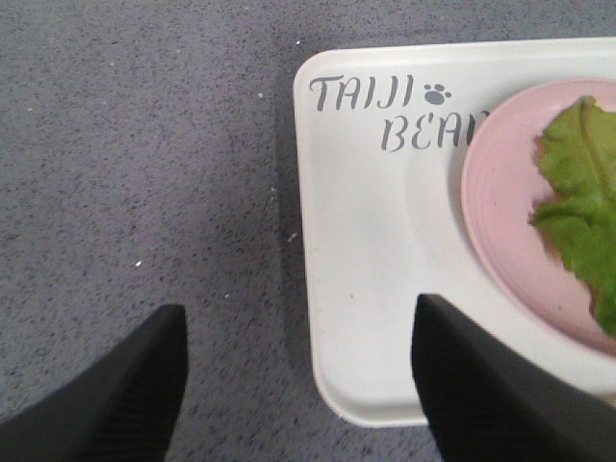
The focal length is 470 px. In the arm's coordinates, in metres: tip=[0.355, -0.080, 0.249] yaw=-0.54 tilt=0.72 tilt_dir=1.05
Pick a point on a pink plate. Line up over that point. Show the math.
Pink plate: at (503, 183)
Where the gripper would land: (294, 359)
Gap right in the image ≈ 0.143 m
Gap up in the image ≈ 0.118 m
Image right, in the arm's axes = (cos(yaw), sin(yaw)) = (cos(-0.54), sin(-0.54)) = (0.858, -0.514)
Image up, in the arm's axes = (-sin(yaw), cos(yaw)) = (0.514, 0.858)
Move = gap right × image right + gap up × image up = 0.143 × (0.858, -0.514) + 0.118 × (0.514, 0.858) = (0.183, 0.028) m
New position = tip + move = (0.355, -0.080) + (0.183, 0.028) = (0.538, -0.052) m
Length of the move = √(0.183² + 0.028²) = 0.185 m
Lined up before moving (within 0.02 m)? 0.185 ≥ 0.02, so no
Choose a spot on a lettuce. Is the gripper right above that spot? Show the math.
Lettuce: at (576, 163)
Where the gripper would land: (294, 359)
Gap right in the image ≈ 0.188 m
Gap up in the image ≈ 0.129 m
Image right, in the arm's axes = (cos(yaw), sin(yaw)) = (cos(-0.54), sin(-0.54)) = (0.858, -0.514)
Image up, in the arm's axes = (-sin(yaw), cos(yaw)) = (0.514, 0.858)
Move = gap right × image right + gap up × image up = 0.188 × (0.858, -0.514) + 0.129 × (0.514, 0.858) = (0.228, 0.014) m
New position = tip + move = (0.355, -0.080) + (0.228, 0.014) = (0.583, -0.066) m
Length of the move = √(0.228² + 0.014²) = 0.228 m
Lined up (within 0.02 m)? 0.228 ≥ 0.02, so no
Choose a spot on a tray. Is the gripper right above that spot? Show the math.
Tray: at (388, 117)
Where the gripper would land: (294, 359)
Gap right in the image ≈ 0.069 m
Gap up in the image ≈ 0.174 m
Image right, in the arm's axes = (cos(yaw), sin(yaw)) = (cos(-0.54), sin(-0.54)) = (0.858, -0.514)
Image up, in the arm's axes = (-sin(yaw), cos(yaw)) = (0.514, 0.858)
Move = gap right × image right + gap up × image up = 0.069 × (0.858, -0.514) + 0.174 × (0.514, 0.858) = (0.149, 0.114) m
New position = tip + move = (0.355, -0.080) + (0.149, 0.114) = (0.504, 0.034) m
Length of the move = √(0.149² + 0.114²) = 0.188 m
Lined up (within 0.02 m)? 0.188 ≥ 0.02, so no
